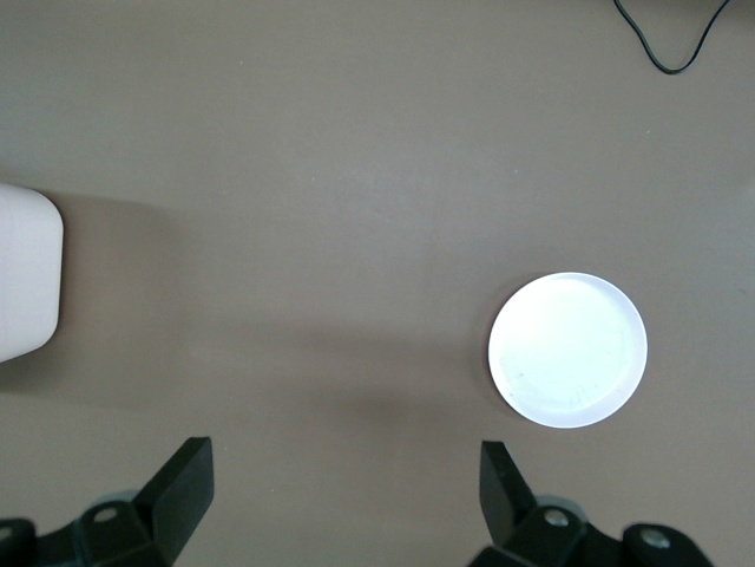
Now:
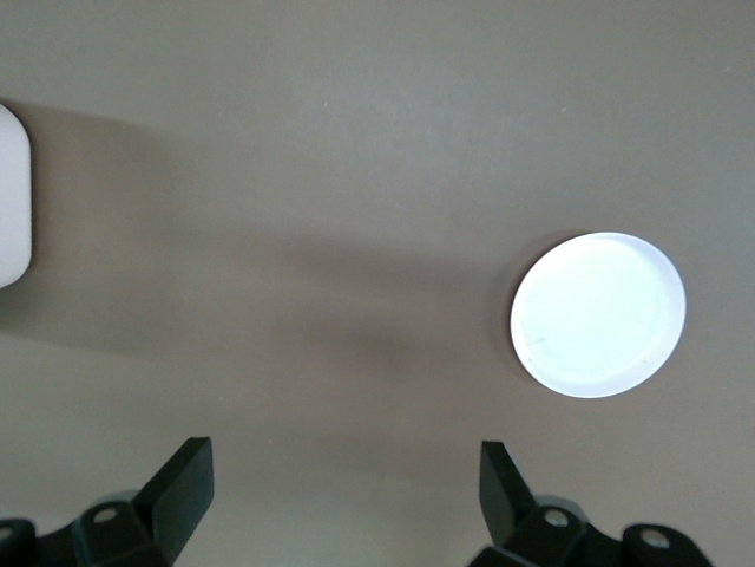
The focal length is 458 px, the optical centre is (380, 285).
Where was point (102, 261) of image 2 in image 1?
[119, 324]
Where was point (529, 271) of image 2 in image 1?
[499, 312]
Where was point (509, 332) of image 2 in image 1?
[489, 370]
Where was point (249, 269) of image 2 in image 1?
[250, 325]
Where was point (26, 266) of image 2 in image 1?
[52, 332]
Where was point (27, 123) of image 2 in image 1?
[62, 209]
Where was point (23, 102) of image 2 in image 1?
[59, 191]
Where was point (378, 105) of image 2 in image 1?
[357, 177]
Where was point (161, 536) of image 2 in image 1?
on the gripper
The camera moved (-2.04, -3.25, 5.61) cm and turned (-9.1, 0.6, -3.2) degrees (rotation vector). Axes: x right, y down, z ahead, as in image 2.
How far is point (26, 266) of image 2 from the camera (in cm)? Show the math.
Match in image 1: (52, 332)
Lens distortion: small
Corrected for the turn = (52, 332) rotated by (9.1, -0.6, 3.2) degrees = (45, 241)
Disparity in y = 241 - 266 = -25 px
Pixels from centre = 241 - 285 = -44 px
Depth = (focal length × move down - pixels from centre × move ahead) / disparity = (458 × (-3.25) - (-44) × 5.61) / (-25) = (-1488.5 - (-246.84)) / (-25) = -1241.66 / (-25) = 49.7 cm
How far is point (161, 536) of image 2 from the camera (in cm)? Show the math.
Match in image 1: it moves with the camera, so can't triangulate
Estimated depth ≈ 11.5 cm
